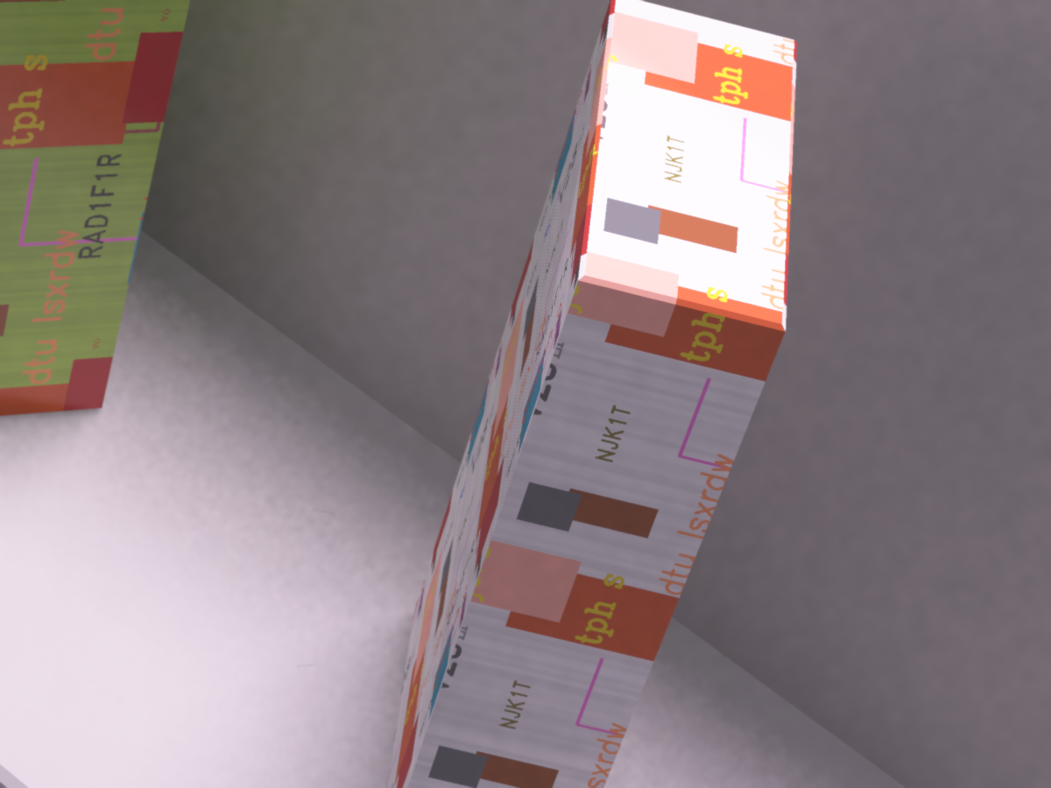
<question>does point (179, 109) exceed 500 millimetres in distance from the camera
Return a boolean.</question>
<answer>True</answer>
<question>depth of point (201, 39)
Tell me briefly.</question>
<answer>Point (201, 39) has a depth from the camera of 764 millimetres.</answer>
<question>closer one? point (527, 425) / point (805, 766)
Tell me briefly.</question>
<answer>Of point (527, 425) and point (805, 766), nearest the camera position is point (527, 425).</answer>
